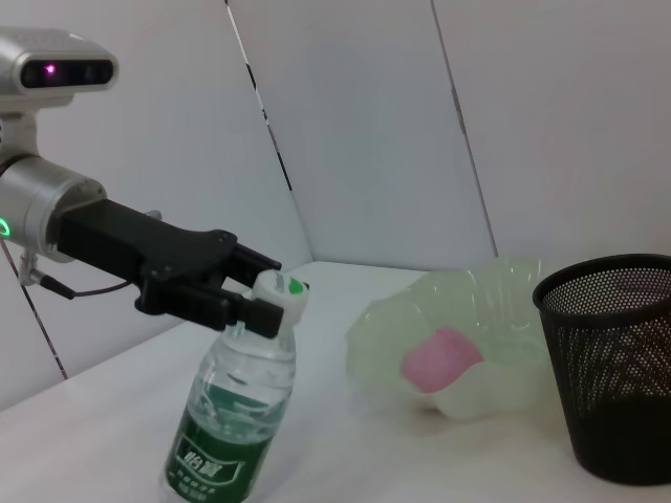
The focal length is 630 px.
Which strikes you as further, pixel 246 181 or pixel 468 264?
pixel 246 181

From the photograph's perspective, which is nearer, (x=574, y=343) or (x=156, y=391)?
(x=574, y=343)

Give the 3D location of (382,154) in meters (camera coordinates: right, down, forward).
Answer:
(0.049, -0.121, 0.779)

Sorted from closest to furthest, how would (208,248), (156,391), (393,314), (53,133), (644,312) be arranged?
(644,312) < (208,248) < (393,314) < (156,391) < (53,133)

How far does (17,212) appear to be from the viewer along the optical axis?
37.1 cm

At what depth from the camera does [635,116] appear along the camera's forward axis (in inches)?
19.55

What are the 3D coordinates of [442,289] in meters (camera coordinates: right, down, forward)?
(0.092, 0.034, 0.580)

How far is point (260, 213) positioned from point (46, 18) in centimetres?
38.5

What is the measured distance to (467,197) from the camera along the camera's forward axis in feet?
2.26

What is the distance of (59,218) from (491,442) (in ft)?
1.00

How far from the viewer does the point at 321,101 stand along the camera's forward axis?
32.89 inches

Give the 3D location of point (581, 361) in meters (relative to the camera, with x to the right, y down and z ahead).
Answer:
(0.126, 0.057, 0.337)

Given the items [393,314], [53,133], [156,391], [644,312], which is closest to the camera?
[644,312]

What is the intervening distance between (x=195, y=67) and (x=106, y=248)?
61.0cm

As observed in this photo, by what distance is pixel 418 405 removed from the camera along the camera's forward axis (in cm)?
47.5

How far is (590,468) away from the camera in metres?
0.36

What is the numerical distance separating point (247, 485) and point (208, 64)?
68.7 centimetres

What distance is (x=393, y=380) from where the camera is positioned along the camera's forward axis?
458mm

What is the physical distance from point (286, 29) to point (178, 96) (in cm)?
19.0

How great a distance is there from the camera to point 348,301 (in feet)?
2.60

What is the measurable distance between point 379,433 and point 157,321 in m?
0.54

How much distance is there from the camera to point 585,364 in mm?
336

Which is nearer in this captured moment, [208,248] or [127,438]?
[208,248]
